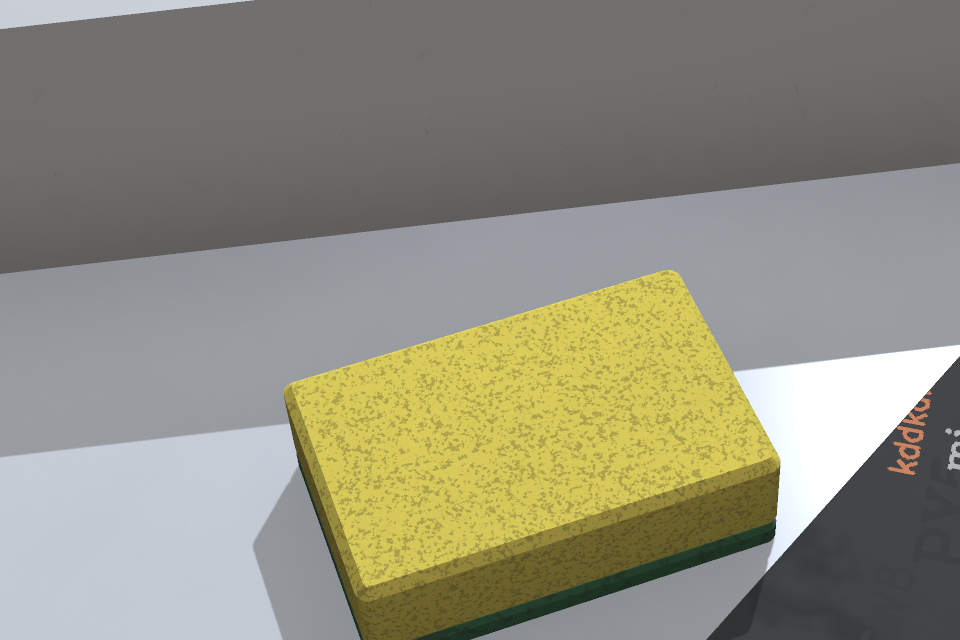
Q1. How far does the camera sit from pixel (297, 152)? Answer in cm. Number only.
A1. 48.2

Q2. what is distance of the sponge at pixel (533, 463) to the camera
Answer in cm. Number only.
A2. 42.2

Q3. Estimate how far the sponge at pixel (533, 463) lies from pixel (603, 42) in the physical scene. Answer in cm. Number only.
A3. 10.1

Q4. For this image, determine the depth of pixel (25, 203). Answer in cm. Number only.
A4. 48.6

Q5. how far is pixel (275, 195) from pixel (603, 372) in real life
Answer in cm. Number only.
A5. 10.0

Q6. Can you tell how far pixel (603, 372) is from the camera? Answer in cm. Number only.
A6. 43.6

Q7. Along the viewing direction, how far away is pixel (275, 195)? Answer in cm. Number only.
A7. 49.2

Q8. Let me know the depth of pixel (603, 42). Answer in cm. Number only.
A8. 46.6

